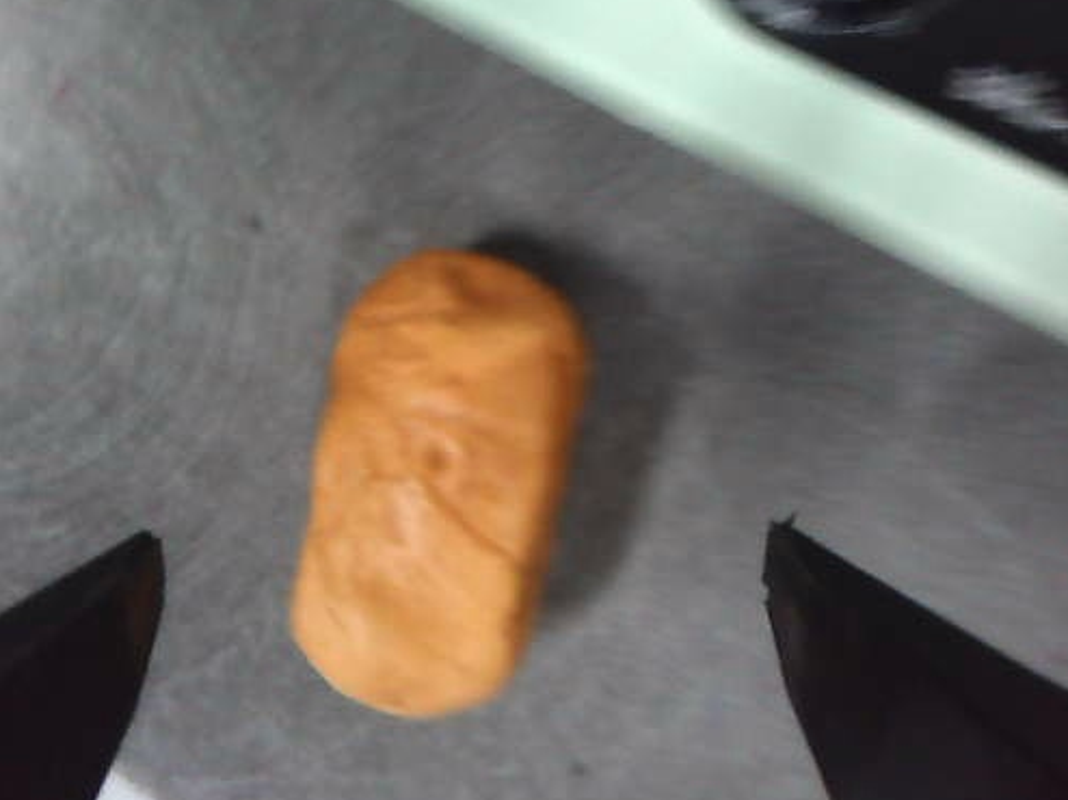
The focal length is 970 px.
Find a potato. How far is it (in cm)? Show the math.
Pixel: (442, 481)
Edges: (383, 709), (485, 256)
Span in pixels = sqrt((485 - 383)^2 + (709 - 256)^2) = 464 px
Real span ≈ 9.0 cm
Depth = focal length * real span / span in pixels = 970 * 9.0 / 464 = 18.8 cm
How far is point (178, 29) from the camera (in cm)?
25.4
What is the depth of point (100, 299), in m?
0.258
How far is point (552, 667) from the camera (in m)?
0.221
